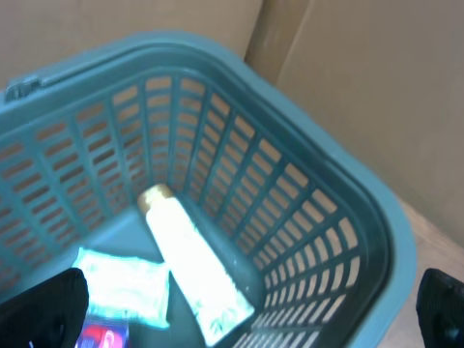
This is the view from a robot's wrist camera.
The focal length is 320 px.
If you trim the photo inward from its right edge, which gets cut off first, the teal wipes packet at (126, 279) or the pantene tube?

the pantene tube

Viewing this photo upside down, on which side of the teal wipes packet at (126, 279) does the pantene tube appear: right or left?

left

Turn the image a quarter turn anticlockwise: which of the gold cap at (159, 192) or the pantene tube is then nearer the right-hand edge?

the pantene tube

